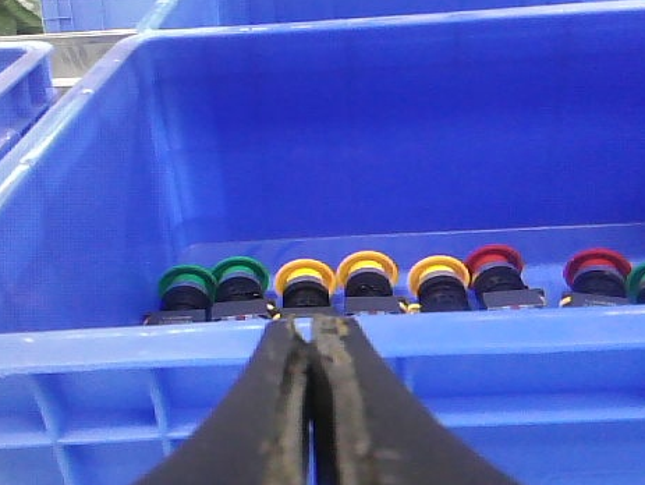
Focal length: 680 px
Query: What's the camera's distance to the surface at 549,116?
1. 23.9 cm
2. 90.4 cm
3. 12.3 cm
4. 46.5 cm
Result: 4.
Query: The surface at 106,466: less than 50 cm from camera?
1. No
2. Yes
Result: 2.
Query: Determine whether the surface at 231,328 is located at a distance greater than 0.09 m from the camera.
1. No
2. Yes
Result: 2.
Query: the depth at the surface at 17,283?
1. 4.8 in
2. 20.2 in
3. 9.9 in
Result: 3.
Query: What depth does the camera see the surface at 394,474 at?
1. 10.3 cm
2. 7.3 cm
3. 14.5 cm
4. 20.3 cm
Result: 2.
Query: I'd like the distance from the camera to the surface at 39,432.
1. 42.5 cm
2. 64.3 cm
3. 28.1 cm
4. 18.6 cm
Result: 4.
